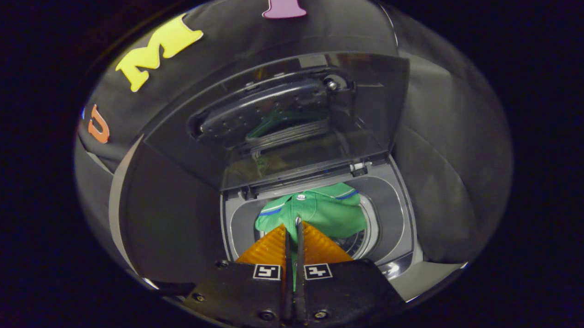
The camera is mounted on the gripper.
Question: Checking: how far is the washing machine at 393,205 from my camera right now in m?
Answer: 0.203 m

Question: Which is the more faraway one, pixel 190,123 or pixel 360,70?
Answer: Pixel 190,123

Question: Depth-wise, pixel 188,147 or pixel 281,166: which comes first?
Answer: Pixel 188,147

